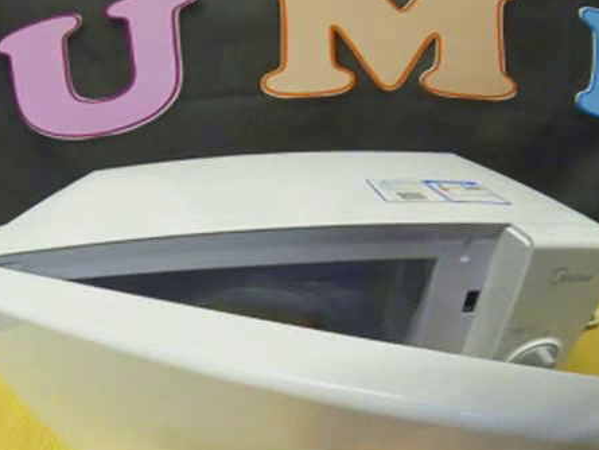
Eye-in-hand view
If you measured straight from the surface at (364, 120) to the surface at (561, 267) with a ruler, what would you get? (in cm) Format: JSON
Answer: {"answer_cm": 39.8}
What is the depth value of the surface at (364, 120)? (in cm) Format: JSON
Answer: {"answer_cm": 55.9}
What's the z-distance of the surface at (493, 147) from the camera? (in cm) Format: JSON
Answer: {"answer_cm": 58.2}
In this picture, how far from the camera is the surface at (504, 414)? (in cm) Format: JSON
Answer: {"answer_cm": 10.2}
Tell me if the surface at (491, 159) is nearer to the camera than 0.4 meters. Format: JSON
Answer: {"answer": false}
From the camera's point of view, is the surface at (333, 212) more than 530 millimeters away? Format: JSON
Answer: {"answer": false}
